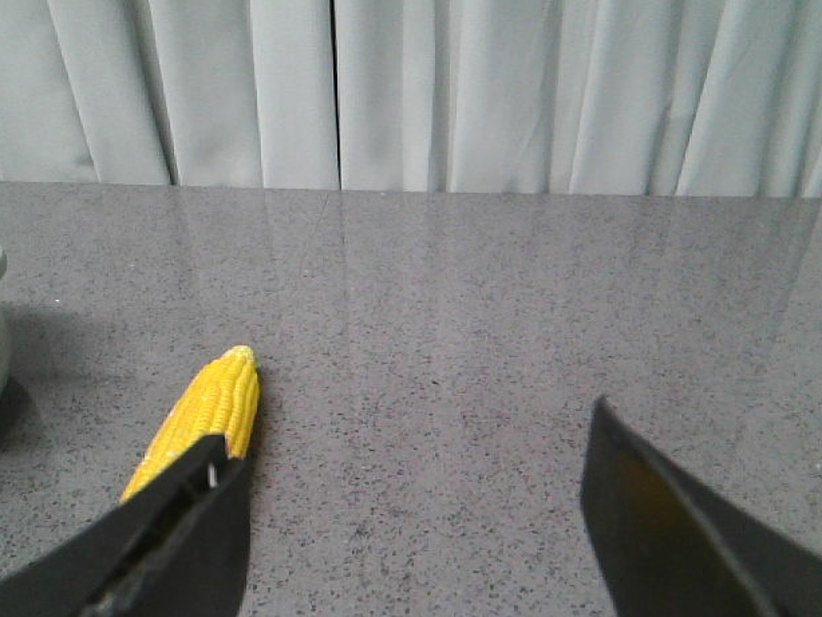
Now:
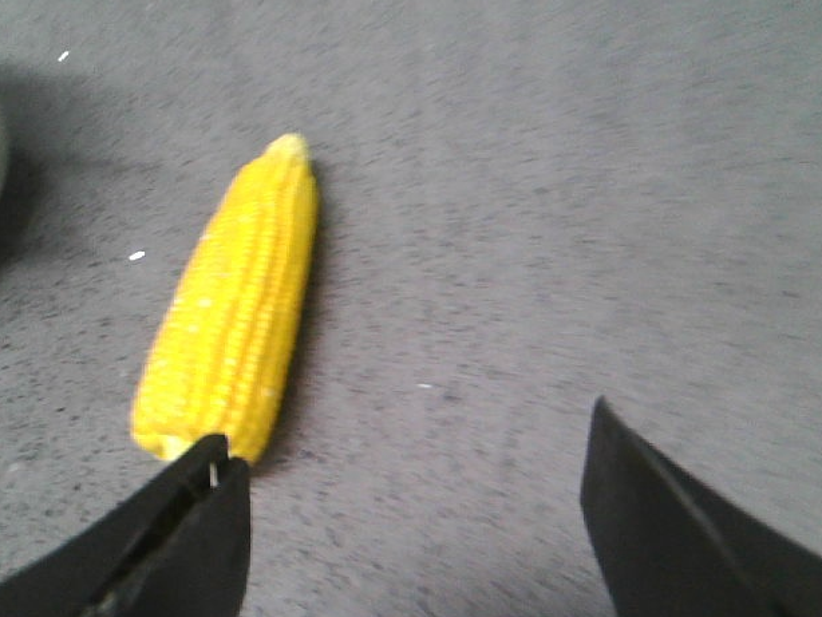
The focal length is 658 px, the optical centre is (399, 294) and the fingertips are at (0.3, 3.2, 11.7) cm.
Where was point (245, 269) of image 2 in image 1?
[203, 430]
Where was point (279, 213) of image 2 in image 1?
[231, 394]
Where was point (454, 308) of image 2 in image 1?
[366, 467]
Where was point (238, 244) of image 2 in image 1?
[198, 414]
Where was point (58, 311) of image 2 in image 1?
[35, 487]
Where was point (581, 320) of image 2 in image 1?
[465, 470]
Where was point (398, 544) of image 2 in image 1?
out of view
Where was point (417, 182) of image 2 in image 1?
[340, 380]
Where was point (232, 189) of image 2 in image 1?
[195, 380]
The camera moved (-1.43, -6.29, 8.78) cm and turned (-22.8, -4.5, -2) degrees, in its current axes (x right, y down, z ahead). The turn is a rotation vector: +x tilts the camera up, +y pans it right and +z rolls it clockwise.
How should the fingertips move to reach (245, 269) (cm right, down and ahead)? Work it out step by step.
Match in image 1: (203, 430)
Lens distortion: small
With the camera's turn undone = (203, 430) rotated by (22.8, 4.5, 2) degrees = (259, 159)
Shift in y = 159 - 269 = -110 px
Pixels from centre = 159 - 294 = -135 px
Depth = (focal length * move down - pixels from centre * move ahead) / shift = (658 * (-6.29) - (-135) * 8.78) / (-110) = (-4138.82 - (-1185.3)) / (-110) = -2953.52 / (-110) = 26.9 cm
Right of the camera = (x - centre x) * depth / focal length = (245 - 399) * 26.9 / 658 = -6.3 cm
Down from the camera = (y - centre y) * depth / focal length = (269 - 294) * 26.9 / 658 = -1.0 cm
From the fingertips = (right, down, depth) - fingertips = (-6.3, -1.0, 26.9) - (0.3, 3.2, 11.7) = (-6.6, -4.2, 15.2) cm
Would closing now pinch that exact spot? no
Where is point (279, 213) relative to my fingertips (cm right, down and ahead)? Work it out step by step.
Match in image 1: (231, 394)
Lens distortion: small
With the camera's turn undone = (231, 394) rotated by (22.8, 4.5, 2) degrees = (284, 123)
Shift in y = 123 - 213 = -90 px
Pixels from centre = 123 - 294 = -171 px
Depth = (focal length * move down - pixels from centre * move ahead) / shift = (658 * (-6.29) - (-171) * 8.78) / (-90) = (-4138.82 - (-1501.38)) / (-90) = -2637.44 / (-90) = 29.3 cm
Right of the camera = (x - centre x) * depth / focal length = (279 - 399) * 29.3 / 658 = -5.3 cm
Down from the camera = (y - centre y) * depth / focal length = (213 - 294) * 29.3 / 658 = -3.6 cm
From the fingertips = (right, down, depth) - fingertips = (-5.3, -3.6, 29.3) - (0.3, 3.2, 11.7) = (-5.6, -6.8, 17.6) cm
Would closing now pinch that exact spot? no
